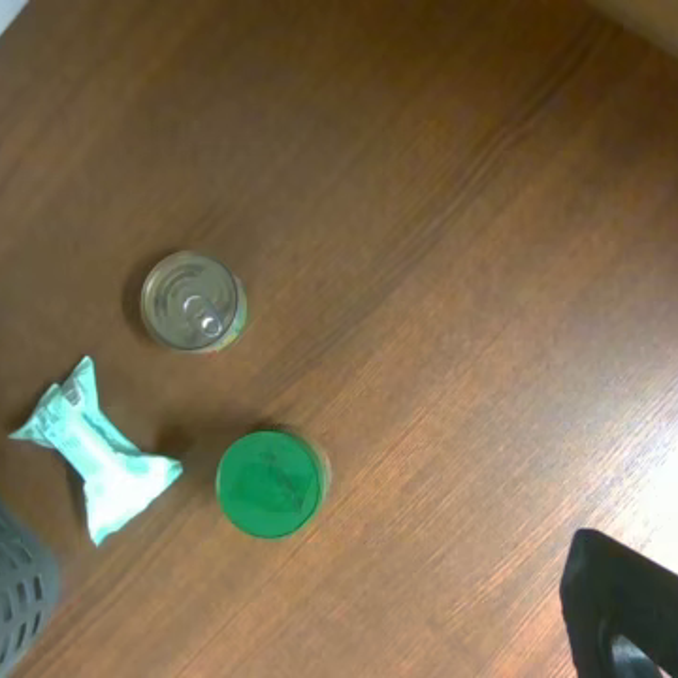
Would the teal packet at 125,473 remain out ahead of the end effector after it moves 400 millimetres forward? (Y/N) N.
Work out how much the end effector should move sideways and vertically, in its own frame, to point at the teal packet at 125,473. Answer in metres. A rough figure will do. Go 0.10 metres left and 0.20 metres down.
